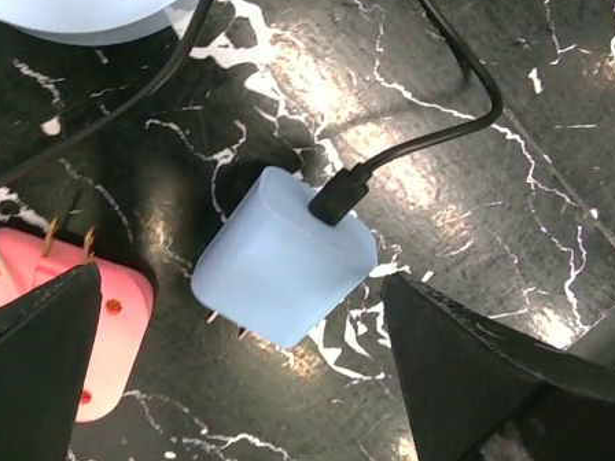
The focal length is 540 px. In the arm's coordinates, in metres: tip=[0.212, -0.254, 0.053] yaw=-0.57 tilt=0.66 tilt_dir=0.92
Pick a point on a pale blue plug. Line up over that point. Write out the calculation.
Pale blue plug: at (277, 268)
Spot straight below the gripper: (242, 276)
Gap right in the picture ≈ 0.010 m
Gap up in the picture ≈ 0.003 m
Picture right, in the arm's axes = (cos(yaw), sin(yaw)) = (cos(-0.57), sin(-0.57)) = (0.842, -0.540)
Picture up, in the arm's axes = (-sin(yaw), cos(yaw)) = (0.540, 0.842)
Move = gap right * picture right + gap up * picture up = 0.010 * (0.842, -0.540) + 0.003 * (0.540, 0.842) = (0.010, -0.003) m
Target = tip + move = (0.212, -0.254) + (0.010, -0.003) = (0.222, -0.257) m
Distance to move = sqrt(0.010^2 + (-0.003)^2) = 0.010 m
Lined up before moving (within 0.02 m)? 0.010 < 0.02, so yes
